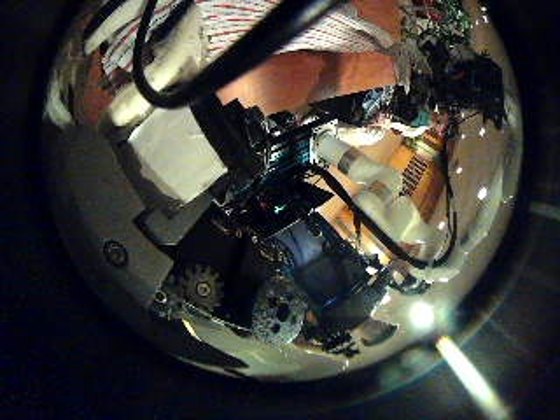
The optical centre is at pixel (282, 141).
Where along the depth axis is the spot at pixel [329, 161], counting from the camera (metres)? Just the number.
0.45
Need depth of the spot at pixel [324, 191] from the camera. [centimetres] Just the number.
46
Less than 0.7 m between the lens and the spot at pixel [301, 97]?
yes
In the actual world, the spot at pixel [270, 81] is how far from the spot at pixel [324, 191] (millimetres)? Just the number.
410
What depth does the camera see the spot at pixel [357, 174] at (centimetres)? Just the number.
36
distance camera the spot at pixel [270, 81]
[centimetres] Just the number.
25
